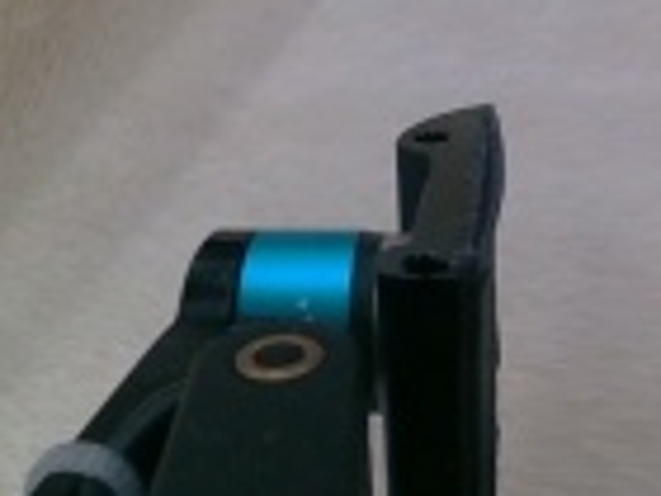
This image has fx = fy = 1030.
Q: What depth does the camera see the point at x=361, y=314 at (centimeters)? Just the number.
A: 8.3
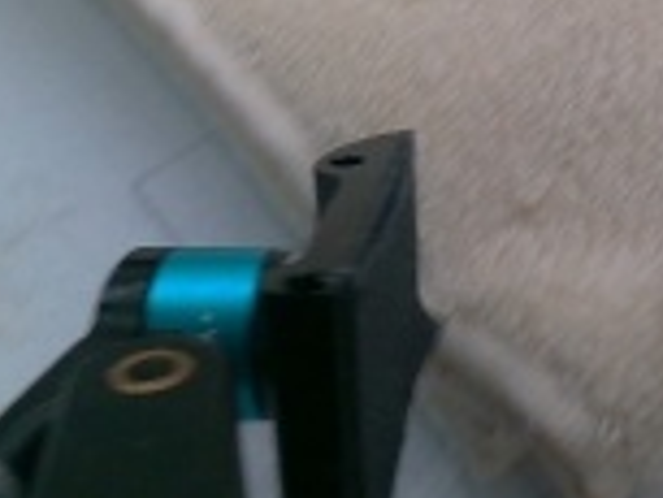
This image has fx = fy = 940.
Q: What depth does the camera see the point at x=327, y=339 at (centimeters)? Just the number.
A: 7.2
